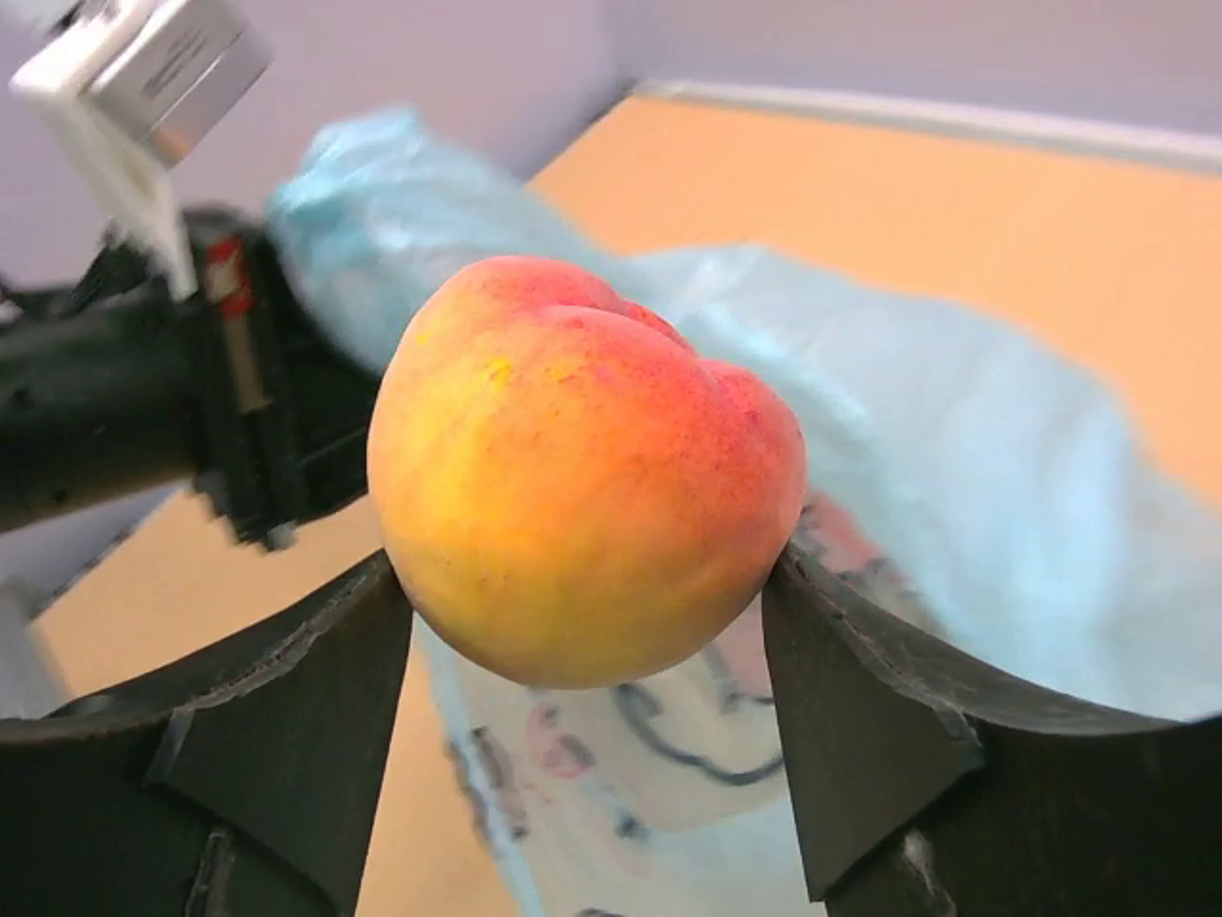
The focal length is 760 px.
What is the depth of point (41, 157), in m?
0.496
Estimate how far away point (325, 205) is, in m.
0.196
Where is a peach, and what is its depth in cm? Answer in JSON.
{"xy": [585, 469], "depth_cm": 10.5}
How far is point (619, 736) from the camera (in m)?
0.355
